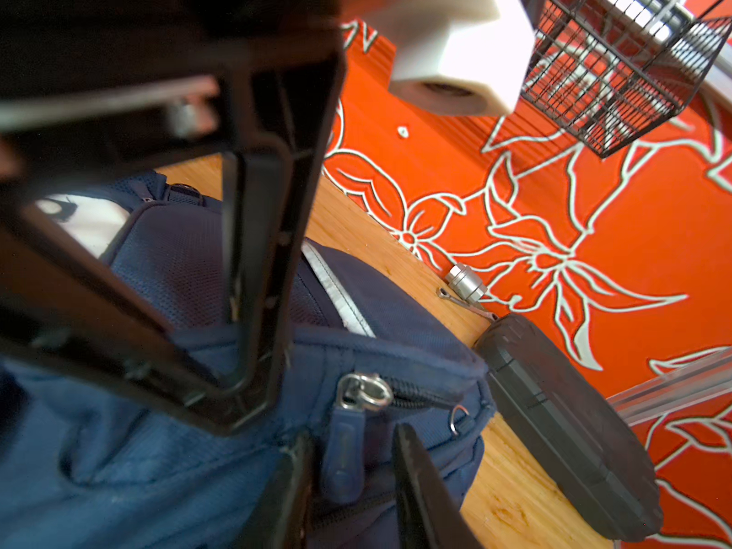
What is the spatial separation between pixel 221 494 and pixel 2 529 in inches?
1.61

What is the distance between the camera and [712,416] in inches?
18.60

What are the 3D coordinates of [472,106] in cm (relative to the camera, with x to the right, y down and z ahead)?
(3.1, -4.7, 9.2)

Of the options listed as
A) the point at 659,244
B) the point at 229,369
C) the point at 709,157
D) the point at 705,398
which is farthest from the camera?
the point at 705,398

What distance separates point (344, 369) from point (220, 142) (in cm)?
6.3

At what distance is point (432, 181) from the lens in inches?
20.57

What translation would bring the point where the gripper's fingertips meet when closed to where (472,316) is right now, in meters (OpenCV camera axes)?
(0.183, 0.019, 0.434)

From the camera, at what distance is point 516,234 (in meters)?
0.512

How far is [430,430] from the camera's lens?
4.76 inches

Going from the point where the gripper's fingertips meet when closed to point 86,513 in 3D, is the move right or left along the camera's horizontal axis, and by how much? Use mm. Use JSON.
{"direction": "left", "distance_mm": 54}

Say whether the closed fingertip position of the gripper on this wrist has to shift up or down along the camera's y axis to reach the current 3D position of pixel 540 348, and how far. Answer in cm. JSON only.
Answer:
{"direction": "down", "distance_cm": 4.8}

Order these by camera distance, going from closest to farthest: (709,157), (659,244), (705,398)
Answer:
(709,157)
(659,244)
(705,398)

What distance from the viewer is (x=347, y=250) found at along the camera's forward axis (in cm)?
45.6

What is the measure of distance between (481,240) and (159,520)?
53.6 centimetres

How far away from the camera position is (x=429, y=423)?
0.120 meters

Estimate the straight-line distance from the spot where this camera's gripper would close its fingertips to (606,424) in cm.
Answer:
46.5

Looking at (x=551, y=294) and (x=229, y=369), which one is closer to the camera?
(x=229, y=369)

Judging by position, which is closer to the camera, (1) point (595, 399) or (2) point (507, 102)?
(2) point (507, 102)

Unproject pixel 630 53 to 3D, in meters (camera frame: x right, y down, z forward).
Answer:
(0.307, -0.241, 0.362)

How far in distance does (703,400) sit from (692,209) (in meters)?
0.277

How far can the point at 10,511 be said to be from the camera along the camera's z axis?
6.1 cm

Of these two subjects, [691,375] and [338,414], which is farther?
[691,375]

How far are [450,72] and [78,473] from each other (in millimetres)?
120

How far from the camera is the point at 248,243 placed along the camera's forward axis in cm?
5.8

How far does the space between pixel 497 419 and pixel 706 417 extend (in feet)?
1.089

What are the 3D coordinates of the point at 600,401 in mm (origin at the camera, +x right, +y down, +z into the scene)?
(322, 163, 443)

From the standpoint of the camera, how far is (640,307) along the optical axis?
0.495m
